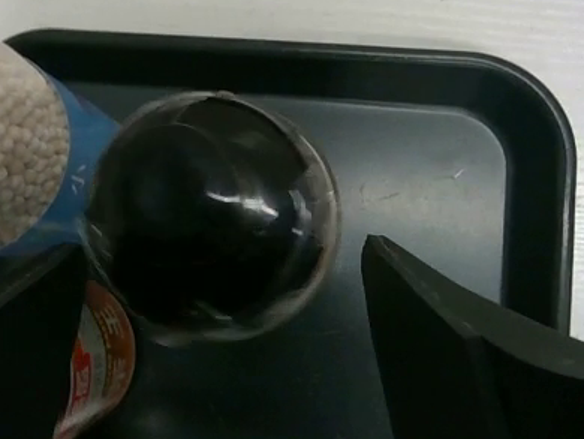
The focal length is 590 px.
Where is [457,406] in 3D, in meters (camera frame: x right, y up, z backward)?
(0.024, -0.027, -0.089)

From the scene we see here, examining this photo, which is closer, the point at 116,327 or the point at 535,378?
the point at 535,378

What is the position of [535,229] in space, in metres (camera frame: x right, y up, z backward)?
(0.088, -0.003, -0.222)

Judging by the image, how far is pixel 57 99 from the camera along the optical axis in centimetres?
15.3

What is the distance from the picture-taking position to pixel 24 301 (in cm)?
10.7

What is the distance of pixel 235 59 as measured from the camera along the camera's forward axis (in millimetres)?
226

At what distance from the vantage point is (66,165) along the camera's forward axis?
15.5cm

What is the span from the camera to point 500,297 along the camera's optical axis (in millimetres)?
232

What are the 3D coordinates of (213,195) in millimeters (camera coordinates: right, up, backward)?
(-13, 4, -100)

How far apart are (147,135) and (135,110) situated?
0.156 meters

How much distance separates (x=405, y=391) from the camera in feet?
0.385

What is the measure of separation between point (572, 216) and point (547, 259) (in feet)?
0.057

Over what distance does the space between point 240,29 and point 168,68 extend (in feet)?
0.121

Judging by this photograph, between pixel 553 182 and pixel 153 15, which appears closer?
pixel 553 182

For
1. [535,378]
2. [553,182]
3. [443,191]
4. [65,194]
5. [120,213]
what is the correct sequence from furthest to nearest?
1. [443,191]
2. [553,182]
3. [65,194]
4. [120,213]
5. [535,378]

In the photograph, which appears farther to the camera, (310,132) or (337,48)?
(310,132)

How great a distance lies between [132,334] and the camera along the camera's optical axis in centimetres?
23.4

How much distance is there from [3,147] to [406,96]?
159 mm

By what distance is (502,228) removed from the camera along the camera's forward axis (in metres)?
0.234

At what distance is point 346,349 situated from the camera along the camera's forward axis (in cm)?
23.5

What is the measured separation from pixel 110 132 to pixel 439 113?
129mm

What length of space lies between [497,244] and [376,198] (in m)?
0.049

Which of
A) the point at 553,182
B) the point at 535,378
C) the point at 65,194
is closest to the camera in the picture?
the point at 535,378
